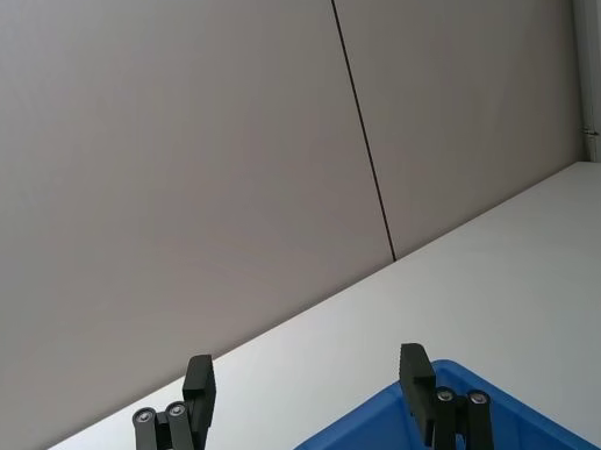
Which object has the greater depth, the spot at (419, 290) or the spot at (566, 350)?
The spot at (419, 290).
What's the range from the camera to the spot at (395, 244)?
673 millimeters.
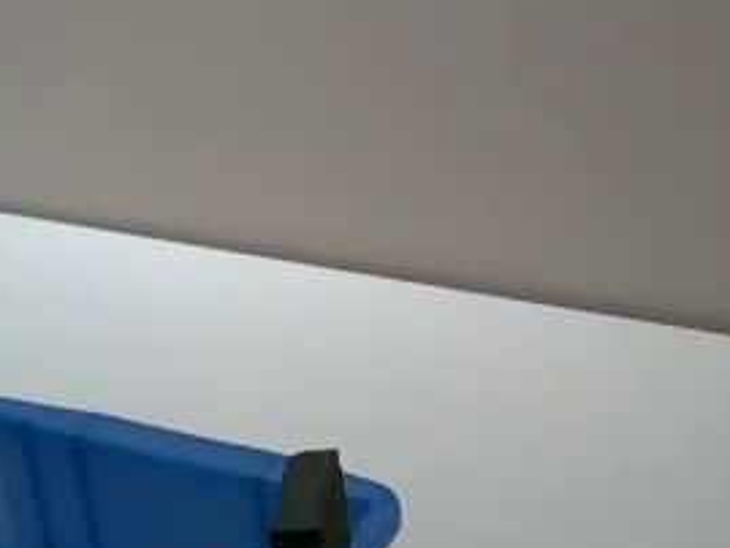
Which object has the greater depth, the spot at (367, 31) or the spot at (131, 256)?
The spot at (131, 256).
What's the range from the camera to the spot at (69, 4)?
672 millimeters.
